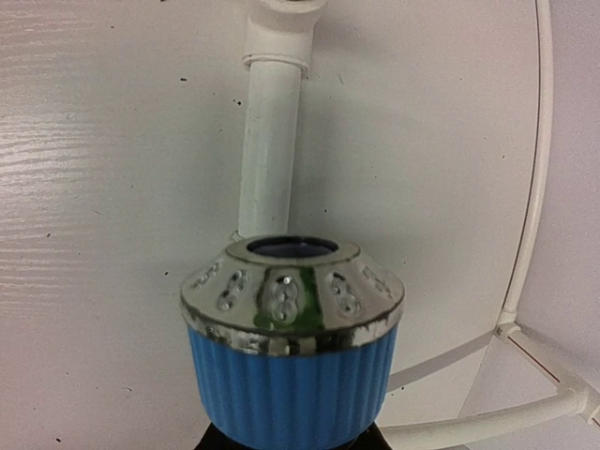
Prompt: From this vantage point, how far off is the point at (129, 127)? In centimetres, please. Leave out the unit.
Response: 14

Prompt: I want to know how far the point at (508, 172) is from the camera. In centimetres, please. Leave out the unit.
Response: 31

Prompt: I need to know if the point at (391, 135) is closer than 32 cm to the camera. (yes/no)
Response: yes

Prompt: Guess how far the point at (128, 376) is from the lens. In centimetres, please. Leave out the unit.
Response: 17

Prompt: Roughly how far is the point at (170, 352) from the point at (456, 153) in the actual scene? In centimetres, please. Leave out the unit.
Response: 27

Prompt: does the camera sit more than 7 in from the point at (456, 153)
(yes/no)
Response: yes

